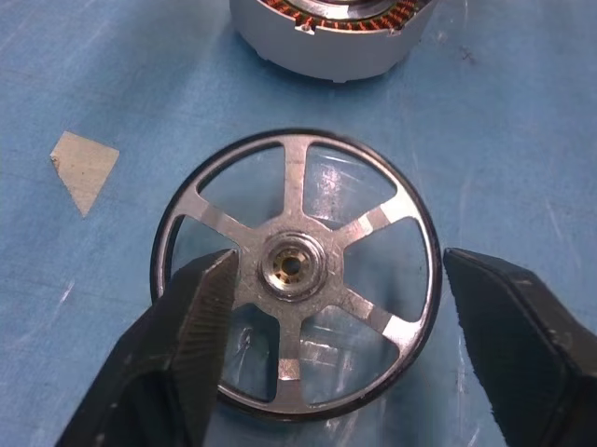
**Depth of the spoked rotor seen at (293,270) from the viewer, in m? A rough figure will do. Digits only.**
0.10

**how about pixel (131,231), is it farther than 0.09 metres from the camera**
Yes.

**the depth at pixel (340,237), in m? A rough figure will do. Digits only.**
0.11

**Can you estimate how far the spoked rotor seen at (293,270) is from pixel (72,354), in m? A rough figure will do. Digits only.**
0.07

